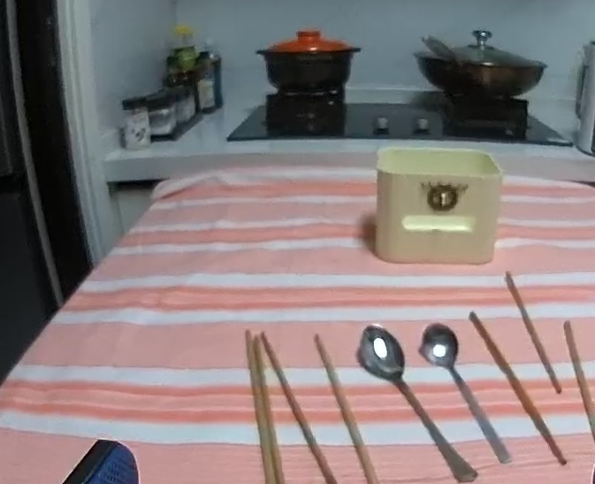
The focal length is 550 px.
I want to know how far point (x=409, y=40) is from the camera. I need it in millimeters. around 1492 mm
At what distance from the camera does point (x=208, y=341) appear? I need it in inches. around 22.5 in
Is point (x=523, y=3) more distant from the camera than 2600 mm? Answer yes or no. no
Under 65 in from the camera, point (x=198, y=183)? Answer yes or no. yes
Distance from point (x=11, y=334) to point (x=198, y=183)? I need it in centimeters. around 66.1 cm
